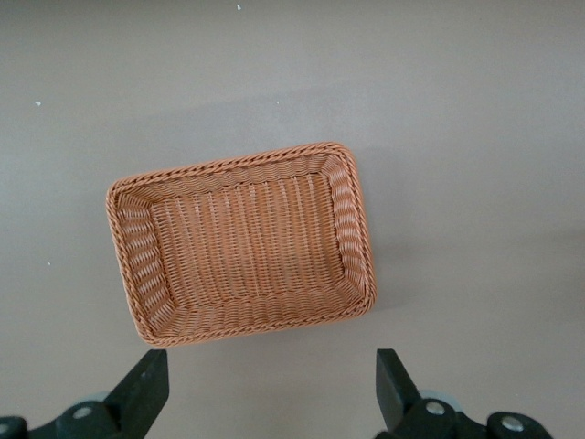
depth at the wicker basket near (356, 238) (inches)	19.2
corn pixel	Not visible.
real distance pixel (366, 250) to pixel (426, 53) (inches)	11.8
